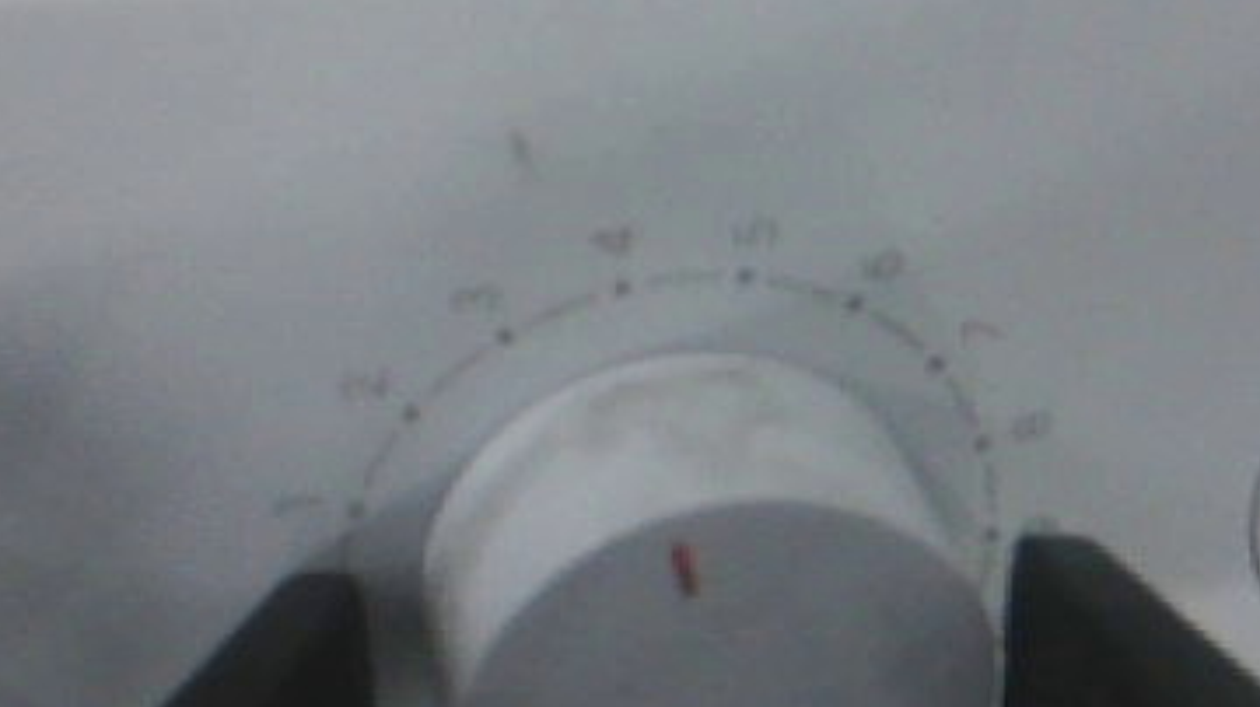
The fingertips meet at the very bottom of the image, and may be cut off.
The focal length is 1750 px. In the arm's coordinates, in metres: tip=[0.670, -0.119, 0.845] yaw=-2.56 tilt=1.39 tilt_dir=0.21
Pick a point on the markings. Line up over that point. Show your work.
Markings: pixel (750, 274)
Where the gripper would land: (649, 688)
Gap right in the picture ≈ 0.003 m
Gap up in the picture ≈ 0.029 m
Picture right, in the arm's axes = (cos(yaw), sin(yaw)) = (cos(-2.56), sin(-2.56)) = (-0.836, -0.549)
Picture up, in the arm's axes = (-sin(yaw), cos(yaw)) = (0.549, -0.836)
Move = gap right × picture right + gap up × picture up = 0.003 × (-0.836, -0.549) + 0.029 × (0.549, -0.836) = (0.013, -0.026) m
Target = tip + move = (0.670, -0.119) + (0.013, -0.026) = (0.683, -0.145) m
Length of the move = √(0.013² + (-0.026)²) = 0.029 m
Lined up already (within 0.02 m)? 0.029 ≥ 0.02, so no
